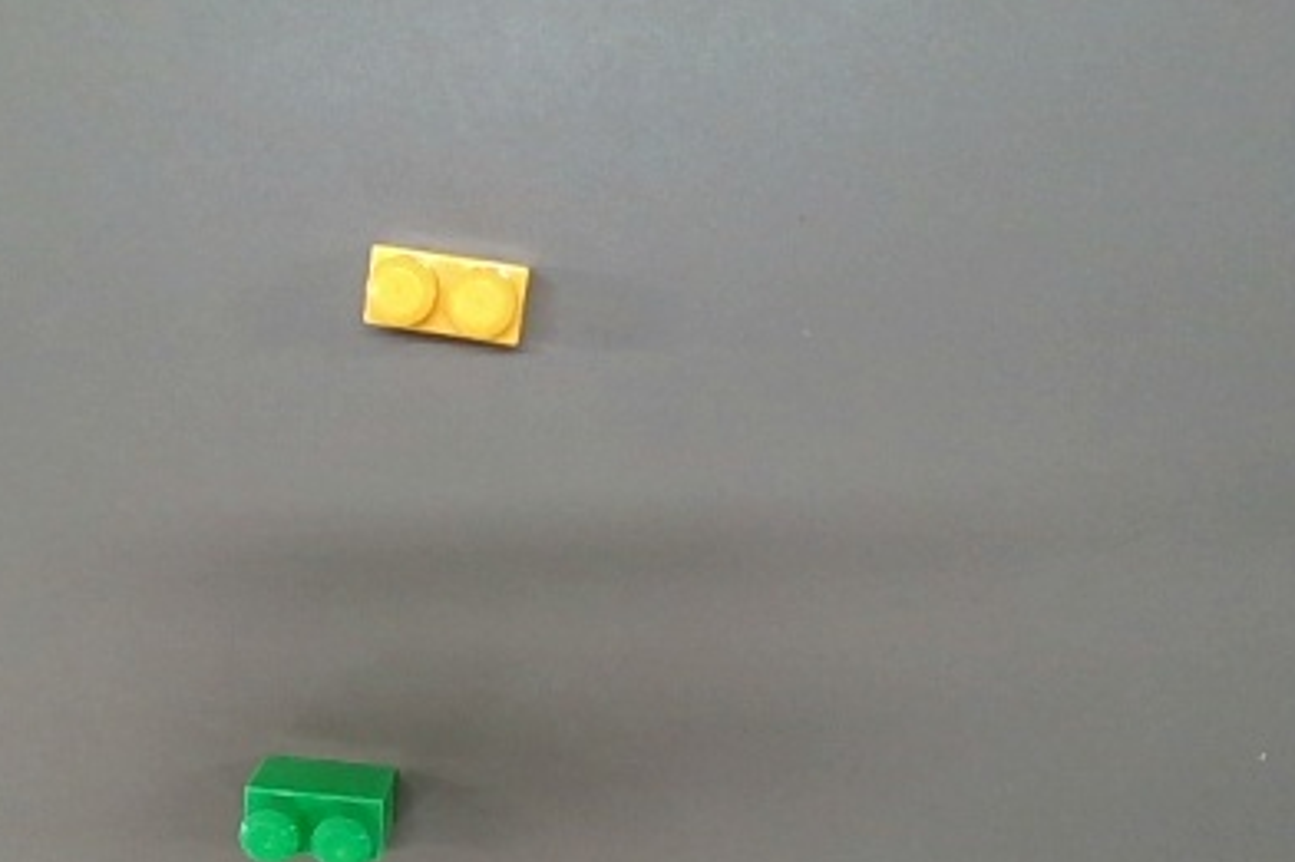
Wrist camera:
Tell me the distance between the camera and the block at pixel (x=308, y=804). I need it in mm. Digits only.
564

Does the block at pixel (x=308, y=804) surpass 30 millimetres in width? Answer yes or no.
Yes

